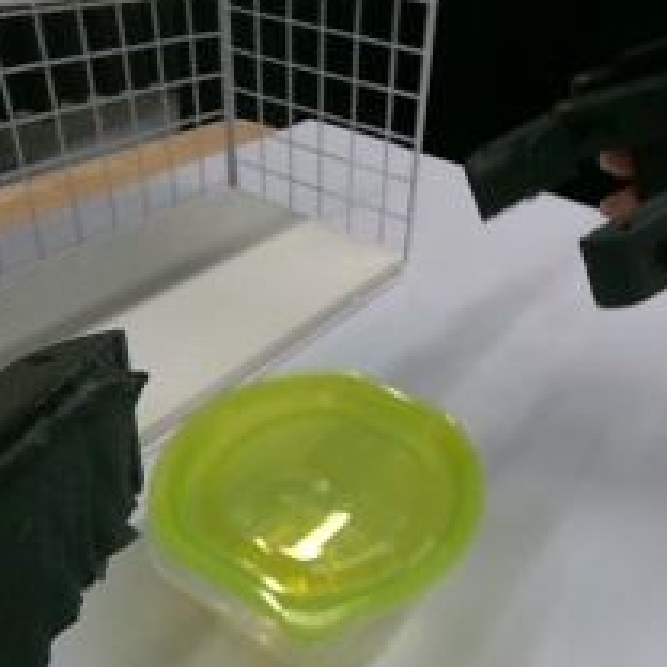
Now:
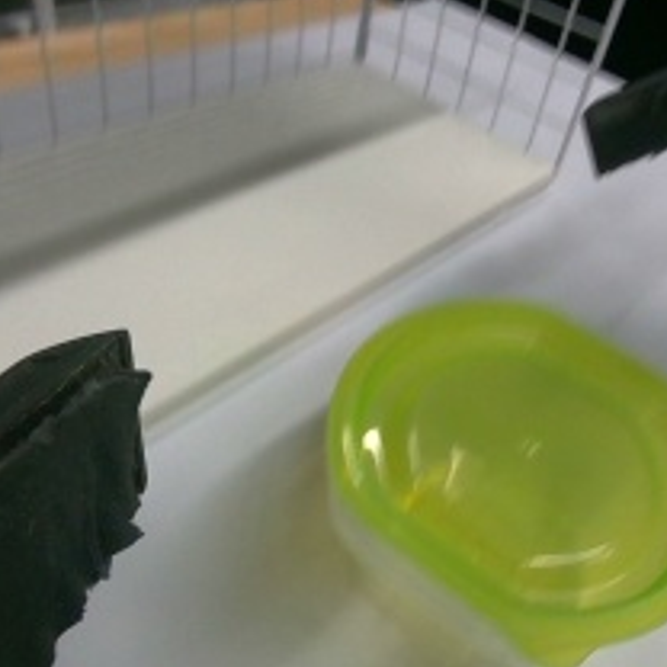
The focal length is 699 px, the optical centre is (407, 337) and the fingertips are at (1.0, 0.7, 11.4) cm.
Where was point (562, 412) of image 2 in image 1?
[354, 450]
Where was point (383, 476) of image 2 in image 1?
[202, 530]
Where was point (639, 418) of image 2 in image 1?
[416, 441]
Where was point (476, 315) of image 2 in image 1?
[283, 386]
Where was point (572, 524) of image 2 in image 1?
[354, 533]
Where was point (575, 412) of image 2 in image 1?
[365, 448]
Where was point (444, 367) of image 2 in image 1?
[254, 432]
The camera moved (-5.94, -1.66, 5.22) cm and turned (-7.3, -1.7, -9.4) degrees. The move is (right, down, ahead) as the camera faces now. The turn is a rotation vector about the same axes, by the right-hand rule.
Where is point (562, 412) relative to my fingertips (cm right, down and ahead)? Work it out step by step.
In image 1: (354, 450)
Lens distortion: small
Corrected for the turn = (354, 450) rotated by (7.3, 1.7, 9.4) degrees = (365, 352)
Shift in x = 365 - 562 = -197 px
Pixels from centre = 365 - 407 = -42 px
Depth = (focal length × move right - pixels from centre × move ahead) / shift = (699 × (-5.94) - (-42) × 5.22) / (-197) = (-4152.06 - (-219.24)) / (-197) = -3932.82 / (-197) = 20.0 cm
Right of the camera = (x - centre x) × depth / focal length = (562 - 407) × 20.0 / 699 = 4.4 cm
Down from the camera = (y - centre y) × depth / focal length = (412 - 337) × 20.0 / 699 = 2.1 cm
From the fingertips = (right, down, depth) - fingertips = (4.4, 2.1, 20.0) - (1.0, 0.7, 11.4) = (3.4, 1.4, 8.6) cm
Would the fingertips close on that exact spot? no
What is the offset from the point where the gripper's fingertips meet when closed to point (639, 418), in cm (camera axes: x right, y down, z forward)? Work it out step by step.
In image 1: (416, 441)
Lens distortion: small
Corrected for the turn = (416, 441) rotated by (7.3, 1.7, 9.4) degrees = (427, 353)
Shift in x = 427 - 639 = -212 px
Pixels from centre = 427 - 407 = 20 px
Depth = (focal length × move right - pixels from centre × move ahead) / shift = (699 × (-5.94) - 20 × 5.22) / (-212) = (-4152.06 - 104.4) / (-212) = -4256.46 / (-212) = 20.1 cm
Right of the camera = (x - centre x) × depth / focal length = (639 - 407) × 20.1 / 699 = 6.7 cm
Down from the camera = (y - centre y) × depth / focal length = (418 - 337) × 20.1 / 699 = 2.3 cm
From the fingertips = (right, down, depth) - fingertips = (6.7, 2.3, 20.1) - (1.0, 0.7, 11.4) = (5.7, 1.6, 8.7) cm
Would the fingertips close on that exact spot? no
